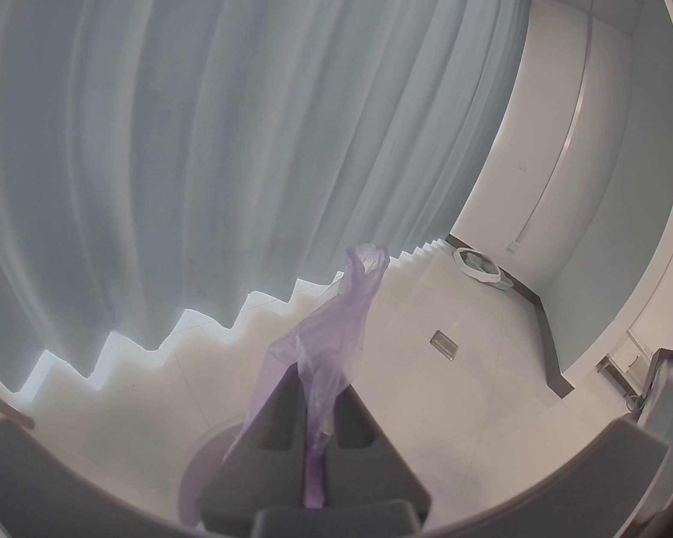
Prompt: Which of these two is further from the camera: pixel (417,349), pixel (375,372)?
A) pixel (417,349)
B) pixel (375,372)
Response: A

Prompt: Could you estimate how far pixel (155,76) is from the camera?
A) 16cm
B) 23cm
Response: A

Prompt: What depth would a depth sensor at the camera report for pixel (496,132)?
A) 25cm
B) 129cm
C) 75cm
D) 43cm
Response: B

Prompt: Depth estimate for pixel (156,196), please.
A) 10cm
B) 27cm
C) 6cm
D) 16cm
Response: B

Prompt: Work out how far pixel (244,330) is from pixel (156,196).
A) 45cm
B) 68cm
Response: A

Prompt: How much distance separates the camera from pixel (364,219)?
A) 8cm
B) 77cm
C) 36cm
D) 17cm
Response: B

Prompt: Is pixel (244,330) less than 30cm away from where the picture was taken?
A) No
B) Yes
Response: A

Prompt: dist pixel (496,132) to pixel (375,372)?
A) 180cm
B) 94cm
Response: A

